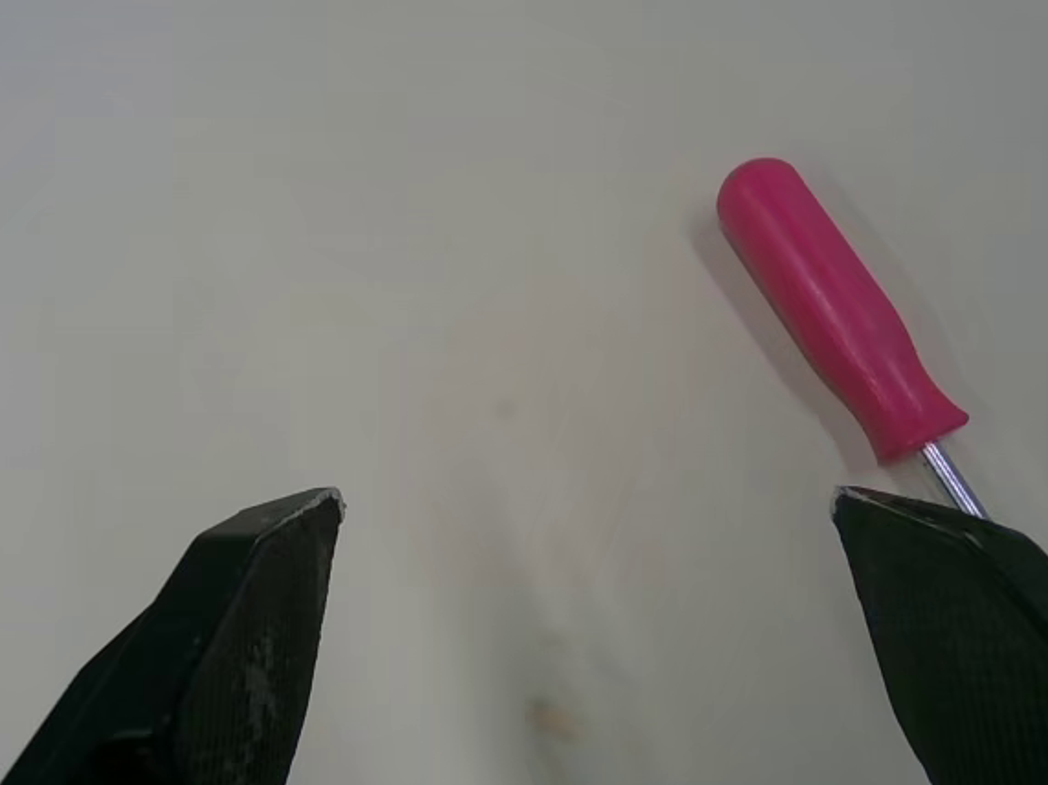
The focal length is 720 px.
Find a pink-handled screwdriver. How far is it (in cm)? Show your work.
Position in the image: (825, 294)
Opposite edges: (819, 372), (900, 318)
Span in the image = √((900 - 819)² + (372 - 318)²) = 97 px
True span ≈ 2.2 cm
Distance from the camera = focal length · true span / span in the image = 720 · 2.2 / 97 = 16.3 cm
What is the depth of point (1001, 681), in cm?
6.7
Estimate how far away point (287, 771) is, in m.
0.077
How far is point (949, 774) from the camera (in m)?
0.074
